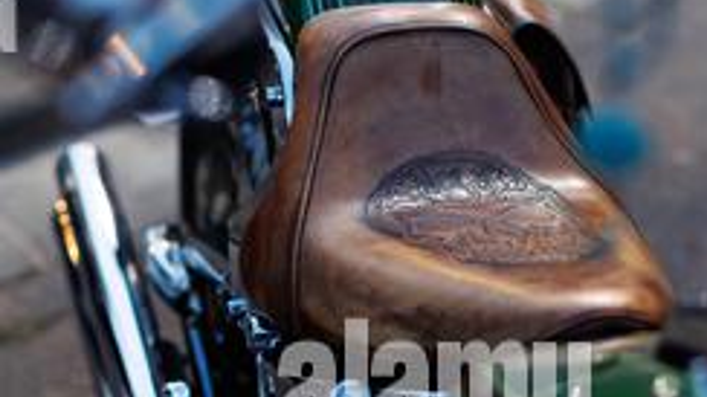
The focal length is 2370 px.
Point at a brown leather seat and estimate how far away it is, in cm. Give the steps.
Location: (438, 195)
Edge pixels: (296, 114), (662, 320)
Size in the image = sqrt((662 - 296)^2 + (320 - 114)^2) = 420 px
Physical size: about 36.6 cm
Distance from the camera = focal length * physical size / size in the image = 2370 * 36.6 / 420 = 206.5 cm
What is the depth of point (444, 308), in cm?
191.5
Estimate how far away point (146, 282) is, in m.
2.572
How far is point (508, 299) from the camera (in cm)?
187.9
